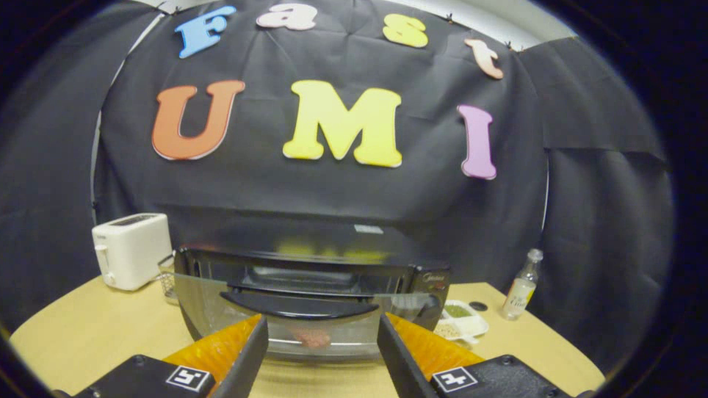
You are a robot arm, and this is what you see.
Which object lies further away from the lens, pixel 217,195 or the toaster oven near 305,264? Pixel 217,195
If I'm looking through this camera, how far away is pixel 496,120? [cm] 73.3cm
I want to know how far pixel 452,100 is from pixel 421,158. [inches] 12.1in
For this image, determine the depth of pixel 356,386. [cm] 21.6cm
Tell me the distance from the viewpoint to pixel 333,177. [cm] 65.0cm
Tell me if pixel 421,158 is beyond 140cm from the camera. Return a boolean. False
